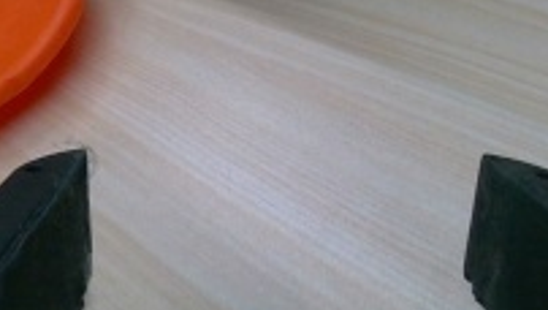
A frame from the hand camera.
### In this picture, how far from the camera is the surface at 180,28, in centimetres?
About 23.7 centimetres from the camera.

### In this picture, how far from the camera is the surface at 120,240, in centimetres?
About 17.9 centimetres from the camera.

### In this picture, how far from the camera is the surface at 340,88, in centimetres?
About 20.6 centimetres from the camera.

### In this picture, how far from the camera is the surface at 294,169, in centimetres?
About 18.8 centimetres from the camera.

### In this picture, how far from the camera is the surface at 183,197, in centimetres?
About 18.6 centimetres from the camera.

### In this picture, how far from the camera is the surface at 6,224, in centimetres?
About 7.1 centimetres from the camera.

